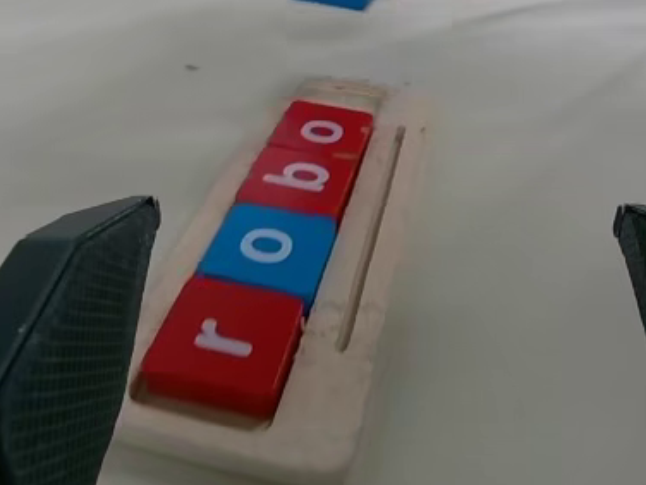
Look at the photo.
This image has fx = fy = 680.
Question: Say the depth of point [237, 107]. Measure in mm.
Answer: roughly 250 millimeters

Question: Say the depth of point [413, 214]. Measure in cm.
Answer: roughly 21 centimeters

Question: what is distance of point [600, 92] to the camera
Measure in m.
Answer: roughly 0.27 meters

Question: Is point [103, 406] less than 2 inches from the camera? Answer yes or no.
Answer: no

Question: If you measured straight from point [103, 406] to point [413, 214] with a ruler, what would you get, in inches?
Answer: roughly 5 inches

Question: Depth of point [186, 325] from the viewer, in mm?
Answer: roughly 153 millimeters

